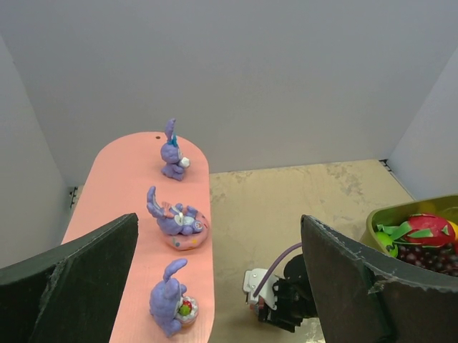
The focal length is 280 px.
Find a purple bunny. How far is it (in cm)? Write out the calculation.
Location: (170, 153)
Edges: (172, 118), (176, 179)
Span in pixels = sqrt((176 - 172)**2 + (179 - 118)**2) = 61 px
Actual span ~ 9.3 cm
Depth = focal length * actual span / span in pixels = 280 * 9.3 / 61 = 42.7 cm
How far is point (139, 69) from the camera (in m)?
0.675
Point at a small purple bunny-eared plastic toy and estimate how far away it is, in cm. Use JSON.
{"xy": [167, 300], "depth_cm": 24.9}
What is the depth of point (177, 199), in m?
0.405
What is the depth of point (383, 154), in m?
1.112
